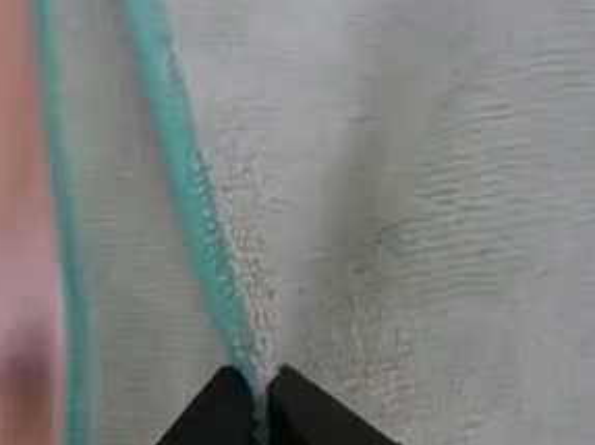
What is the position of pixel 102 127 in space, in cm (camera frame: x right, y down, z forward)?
(-4.3, -2.1, 14.7)

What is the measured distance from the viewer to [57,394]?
0.149 meters

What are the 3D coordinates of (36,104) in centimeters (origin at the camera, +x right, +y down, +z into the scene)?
(-6.3, -2.9, 15.7)

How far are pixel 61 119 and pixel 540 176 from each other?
10.4cm

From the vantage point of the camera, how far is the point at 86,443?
5.62 inches

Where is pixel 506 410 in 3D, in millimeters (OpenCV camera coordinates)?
(42, 39, 143)

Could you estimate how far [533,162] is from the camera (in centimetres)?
14.8

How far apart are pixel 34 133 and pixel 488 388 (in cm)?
11.7

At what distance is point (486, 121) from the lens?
0.148 meters

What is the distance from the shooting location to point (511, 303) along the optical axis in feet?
0.475

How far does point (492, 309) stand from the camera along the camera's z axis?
14.4 centimetres

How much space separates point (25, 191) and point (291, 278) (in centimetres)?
6.7

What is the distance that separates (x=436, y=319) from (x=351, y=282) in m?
0.019

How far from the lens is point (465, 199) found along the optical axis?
0.479 feet

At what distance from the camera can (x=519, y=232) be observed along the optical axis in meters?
0.146

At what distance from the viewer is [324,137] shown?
14.7cm

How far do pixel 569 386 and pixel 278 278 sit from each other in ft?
0.208
